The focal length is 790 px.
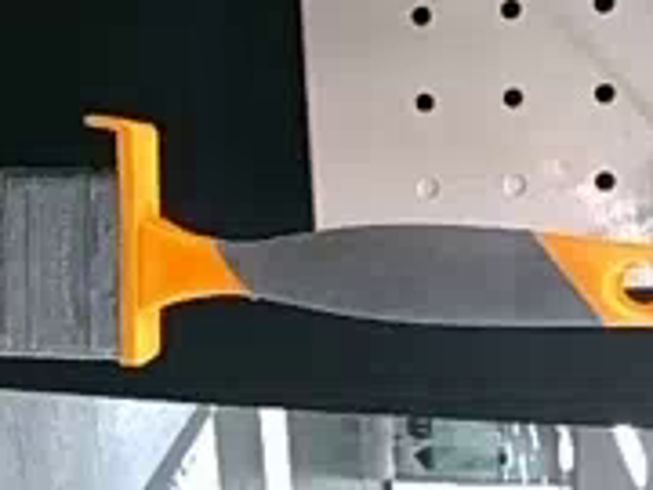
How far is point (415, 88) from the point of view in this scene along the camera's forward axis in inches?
11.05

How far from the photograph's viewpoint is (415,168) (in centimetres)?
28.3

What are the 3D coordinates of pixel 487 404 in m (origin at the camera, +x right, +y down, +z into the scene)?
(0.068, 0.067, 0.349)

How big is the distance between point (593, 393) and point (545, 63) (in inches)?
5.70

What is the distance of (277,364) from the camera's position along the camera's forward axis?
1.162 feet

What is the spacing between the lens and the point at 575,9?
10.48 inches

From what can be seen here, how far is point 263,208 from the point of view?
32.7 centimetres

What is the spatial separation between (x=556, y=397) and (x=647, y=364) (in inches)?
1.51

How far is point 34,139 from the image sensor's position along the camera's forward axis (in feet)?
1.091

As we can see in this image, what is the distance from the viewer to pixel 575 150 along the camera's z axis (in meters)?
0.276

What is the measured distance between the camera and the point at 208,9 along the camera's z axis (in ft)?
1.010

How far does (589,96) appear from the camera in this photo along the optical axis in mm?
273

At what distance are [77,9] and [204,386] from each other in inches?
6.87

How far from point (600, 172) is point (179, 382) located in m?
0.202

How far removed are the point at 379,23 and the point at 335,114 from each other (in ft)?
0.119

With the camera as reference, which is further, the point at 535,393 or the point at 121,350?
the point at 535,393

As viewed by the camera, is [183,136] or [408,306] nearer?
[408,306]

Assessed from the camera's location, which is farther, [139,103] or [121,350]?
[139,103]

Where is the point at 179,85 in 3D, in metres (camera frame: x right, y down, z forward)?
(-0.061, -0.066, 0.318)

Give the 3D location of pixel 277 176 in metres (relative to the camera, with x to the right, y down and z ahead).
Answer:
(-0.021, -0.029, 0.323)

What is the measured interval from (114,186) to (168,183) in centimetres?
9.3
